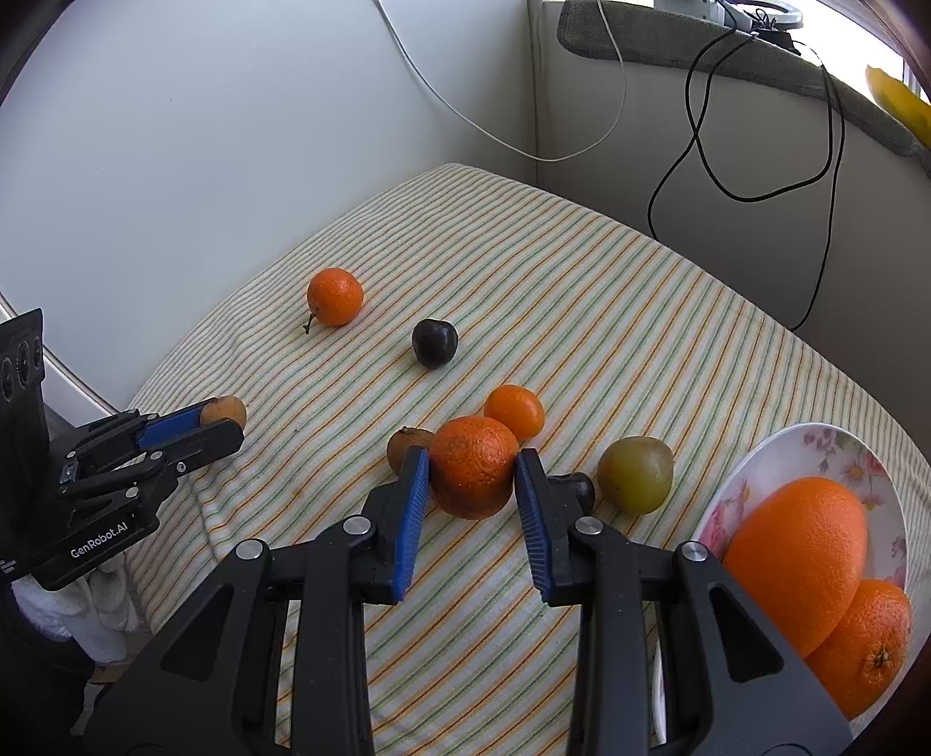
(1) Determine the physical width of the dark plum. Tell me briefly.
Solution: Something like 2.4 cm.
(2) Say which is more distant from the camera: the dark plum or the rough orange. Tell me briefly.
Solution: The dark plum, by depth.
(3) Distance of the green fruit from the lens? Tell me briefly.
Solution: Roughly 12.2 cm from the viewpoint.
(4) Can you measure the stemmed tangerine seen at x=335, y=295 to the small mandarin seen at x=515, y=412? Tell me briefly.
Solution: Just about 12.9 cm.
(5) Which has more distance from the camera: the stemmed tangerine or the small mandarin? Answer in a sentence.
Solution: It's the stemmed tangerine.
